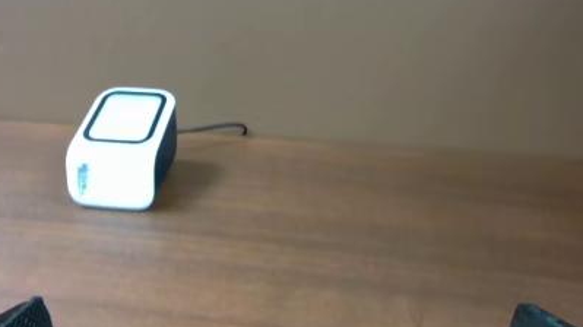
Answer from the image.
**The white barcode scanner: how wide?**
Probably around 10.4 cm.

**What's the camera depth reading for the white barcode scanner?**
45.6 cm.

